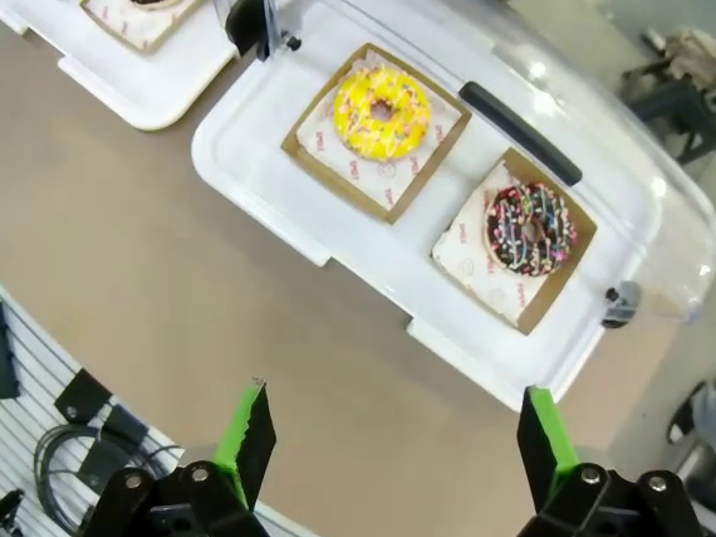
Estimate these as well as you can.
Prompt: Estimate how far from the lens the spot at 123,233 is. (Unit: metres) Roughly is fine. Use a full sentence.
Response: The distance between the camera and the spot at 123,233 comes out to 0.43 m.

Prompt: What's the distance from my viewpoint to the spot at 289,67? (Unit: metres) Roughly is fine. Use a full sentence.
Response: The z-distance from the camera to the spot at 289,67 is 0.44 m.

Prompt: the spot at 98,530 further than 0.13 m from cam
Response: No.

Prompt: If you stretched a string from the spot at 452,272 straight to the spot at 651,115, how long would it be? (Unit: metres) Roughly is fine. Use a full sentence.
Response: The straight-line distance between the spot at 452,272 and the spot at 651,115 is 1.18 m.

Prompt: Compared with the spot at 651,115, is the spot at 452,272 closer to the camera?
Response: Yes.

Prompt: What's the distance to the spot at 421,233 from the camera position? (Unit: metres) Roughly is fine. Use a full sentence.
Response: From the lens, the spot at 421,233 is about 0.44 m away.

